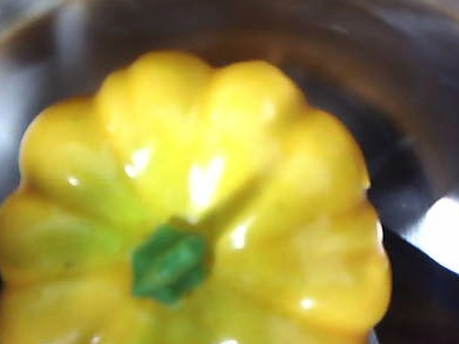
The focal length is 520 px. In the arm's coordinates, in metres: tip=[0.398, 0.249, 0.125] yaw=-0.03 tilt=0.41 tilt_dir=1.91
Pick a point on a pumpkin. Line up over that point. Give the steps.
Pumpkin: pixel (191, 242)
Spot straight below the gripper: (192, 238)
Error right in the image ≈ 0.006 m
Error up in the image ≈ 0.009 m
Image right, in the arm's axes = (cos(yaw), sin(yaw)) = (cos(-0.03), sin(-0.03)) = (1.000, -0.030)
Image up, in the arm's axes = (-sin(yaw), cos(yaw)) = (0.030, 1.000)
Move = error right * image right + error up * image up = 0.006 * (1.000, -0.030) + 0.009 * (0.030, 1.000) = (0.006, 0.009) m
Target = tip + move = (0.398, 0.249) + (0.006, 0.009) = (0.404, 0.258) m
Distance to move = sqrt(0.006^2 + 0.009^2) = 0.011 m
Lined up already (within 0.02 m)? 0.011 < 0.02, so yes
